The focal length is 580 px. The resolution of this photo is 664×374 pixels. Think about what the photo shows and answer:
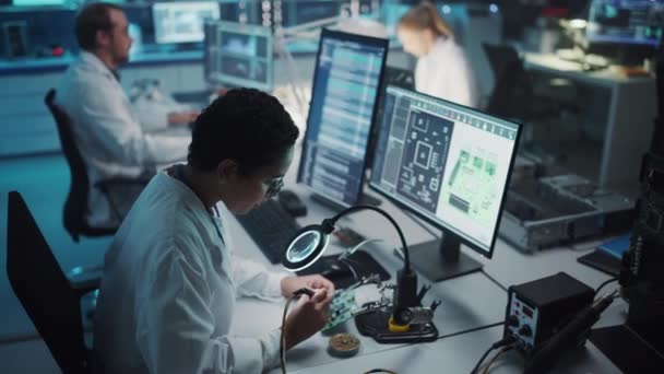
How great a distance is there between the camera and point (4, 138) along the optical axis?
14.5 feet

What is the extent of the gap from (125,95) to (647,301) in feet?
7.48

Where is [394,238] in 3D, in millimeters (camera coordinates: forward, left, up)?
(1686, -181, -150)

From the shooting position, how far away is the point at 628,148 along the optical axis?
159 inches

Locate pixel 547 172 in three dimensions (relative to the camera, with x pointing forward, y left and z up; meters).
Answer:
(1.99, -0.74, 0.05)

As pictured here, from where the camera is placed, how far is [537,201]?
1.74 meters

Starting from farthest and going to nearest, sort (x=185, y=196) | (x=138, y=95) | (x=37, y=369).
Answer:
(x=138, y=95), (x=37, y=369), (x=185, y=196)

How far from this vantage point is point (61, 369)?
1140 millimetres

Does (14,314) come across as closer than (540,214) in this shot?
No

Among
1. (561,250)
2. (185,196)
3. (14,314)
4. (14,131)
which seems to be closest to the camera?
(185,196)

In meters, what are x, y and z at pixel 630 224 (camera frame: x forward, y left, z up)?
(1.68, -0.86, -0.11)

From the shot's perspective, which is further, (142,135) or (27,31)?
(27,31)

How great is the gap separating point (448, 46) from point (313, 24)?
4.06ft

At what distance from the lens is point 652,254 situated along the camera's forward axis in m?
1.18

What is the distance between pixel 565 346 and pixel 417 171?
1.85 feet

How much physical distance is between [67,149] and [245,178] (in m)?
1.49

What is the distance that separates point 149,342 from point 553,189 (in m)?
1.27

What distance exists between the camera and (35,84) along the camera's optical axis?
439 centimetres

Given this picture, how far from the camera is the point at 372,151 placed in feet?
6.10

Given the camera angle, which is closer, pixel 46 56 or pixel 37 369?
pixel 37 369

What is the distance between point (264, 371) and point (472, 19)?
193 inches

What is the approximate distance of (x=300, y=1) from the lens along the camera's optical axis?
17.2 ft

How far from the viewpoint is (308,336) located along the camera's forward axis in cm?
118
